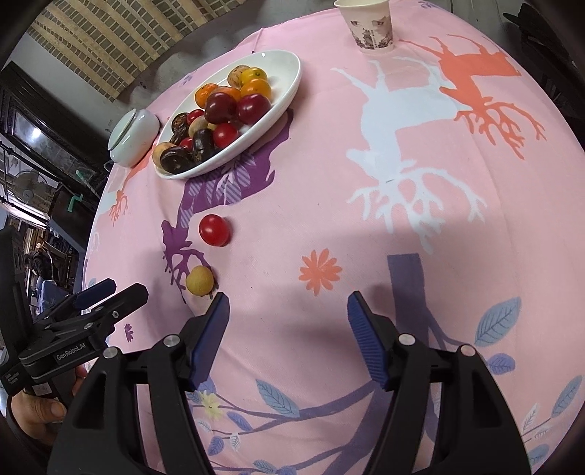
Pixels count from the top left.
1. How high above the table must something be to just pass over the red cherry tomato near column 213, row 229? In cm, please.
approximately 2 centimeters
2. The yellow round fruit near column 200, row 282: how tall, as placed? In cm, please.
approximately 2 centimeters
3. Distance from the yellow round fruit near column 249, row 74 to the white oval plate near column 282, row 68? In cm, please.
approximately 5 centimeters
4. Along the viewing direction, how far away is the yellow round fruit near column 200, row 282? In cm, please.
approximately 18 centimeters
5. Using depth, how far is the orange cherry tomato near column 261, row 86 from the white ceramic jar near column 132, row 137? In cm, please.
approximately 31 centimeters
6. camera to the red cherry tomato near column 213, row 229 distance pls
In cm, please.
approximately 20 centimeters
